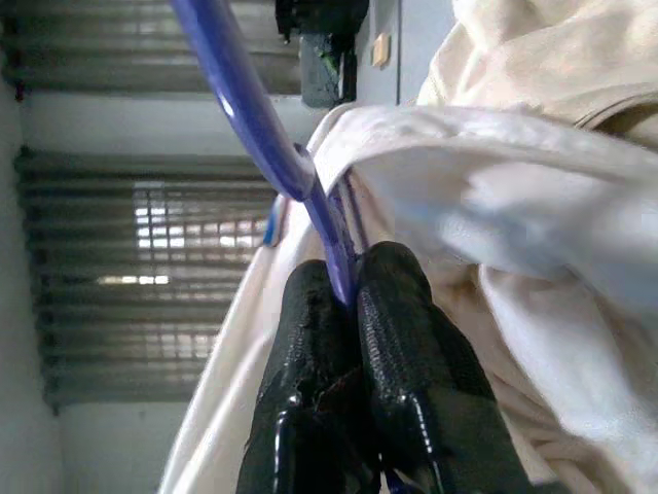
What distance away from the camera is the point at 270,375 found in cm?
6.6

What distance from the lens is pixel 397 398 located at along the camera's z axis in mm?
58

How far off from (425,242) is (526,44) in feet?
0.389

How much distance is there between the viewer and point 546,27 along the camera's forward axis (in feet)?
0.634

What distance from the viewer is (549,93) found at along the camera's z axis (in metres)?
0.168

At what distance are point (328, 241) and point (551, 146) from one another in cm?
7.7

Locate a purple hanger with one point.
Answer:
(248, 108)

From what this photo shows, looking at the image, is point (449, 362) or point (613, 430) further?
point (613, 430)

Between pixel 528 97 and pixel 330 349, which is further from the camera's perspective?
pixel 528 97

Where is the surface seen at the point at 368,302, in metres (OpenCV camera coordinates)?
(0.007, 0.010, 0.070)

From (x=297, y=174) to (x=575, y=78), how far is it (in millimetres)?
154

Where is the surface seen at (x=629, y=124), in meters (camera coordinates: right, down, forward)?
(0.097, -0.038, 0.134)

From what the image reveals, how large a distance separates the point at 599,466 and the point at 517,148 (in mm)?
109

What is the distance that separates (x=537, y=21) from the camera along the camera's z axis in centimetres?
20.3

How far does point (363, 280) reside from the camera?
76mm

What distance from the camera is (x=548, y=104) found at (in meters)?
0.157

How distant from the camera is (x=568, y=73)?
16.9cm
